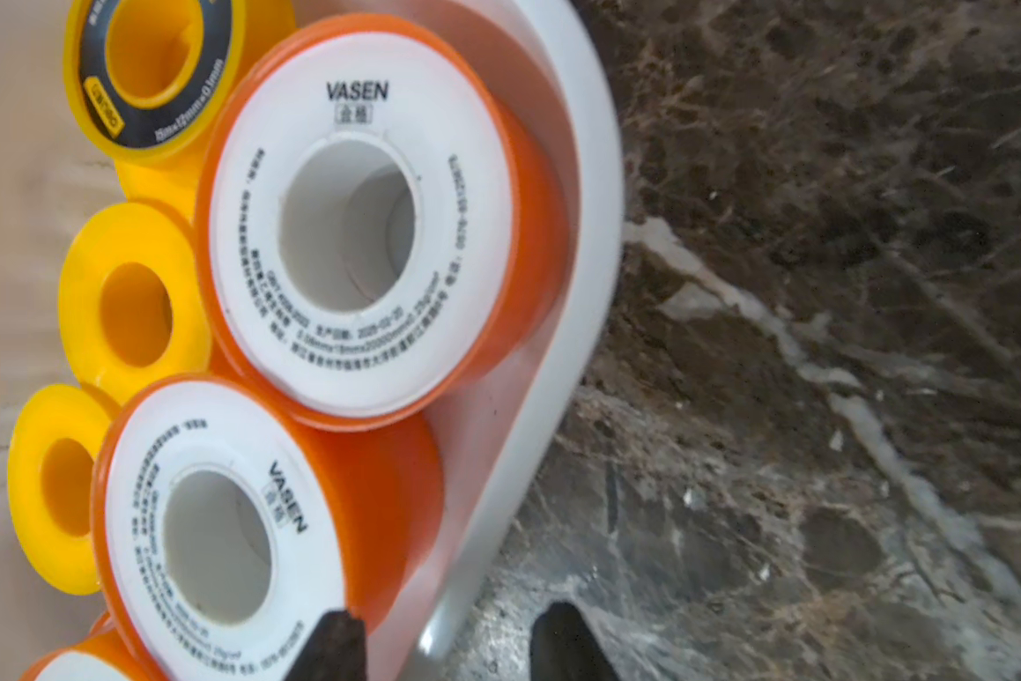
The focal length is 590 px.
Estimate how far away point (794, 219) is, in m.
0.13
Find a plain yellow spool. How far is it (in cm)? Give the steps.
Pixel: (59, 425)
Opposite edges: (48, 582), (63, 385)
Size in the image = sqrt((63 - 48)**2 + (582 - 385)**2) = 198 px
True size ~ 5.5 cm
Depth = focal length * true size / size in the image = 590 * 5.5 / 198 = 16.4 cm
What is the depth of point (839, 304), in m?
0.13
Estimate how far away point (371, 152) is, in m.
0.12
